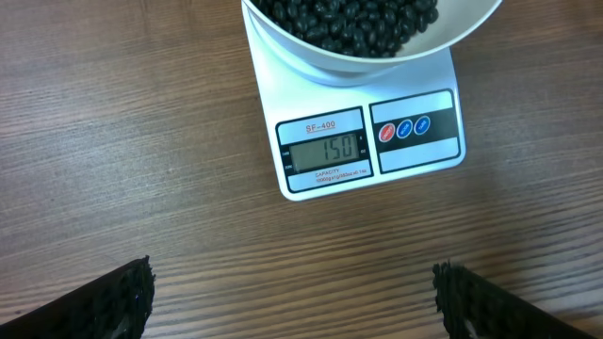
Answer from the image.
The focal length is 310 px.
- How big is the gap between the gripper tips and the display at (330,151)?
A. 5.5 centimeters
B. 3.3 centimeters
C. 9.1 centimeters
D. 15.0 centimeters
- D. 15.0 centimeters
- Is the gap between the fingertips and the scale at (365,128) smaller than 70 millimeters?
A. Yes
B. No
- B. No
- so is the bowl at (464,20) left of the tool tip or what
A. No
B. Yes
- A. No
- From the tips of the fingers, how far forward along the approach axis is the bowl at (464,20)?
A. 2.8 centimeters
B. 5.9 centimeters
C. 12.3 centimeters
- C. 12.3 centimeters
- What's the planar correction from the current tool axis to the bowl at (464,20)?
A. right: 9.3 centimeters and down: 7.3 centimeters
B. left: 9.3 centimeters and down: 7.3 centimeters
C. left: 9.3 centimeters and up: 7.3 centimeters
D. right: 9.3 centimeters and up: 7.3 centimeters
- D. right: 9.3 centimeters and up: 7.3 centimeters
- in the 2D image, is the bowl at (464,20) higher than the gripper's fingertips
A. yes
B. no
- A. yes
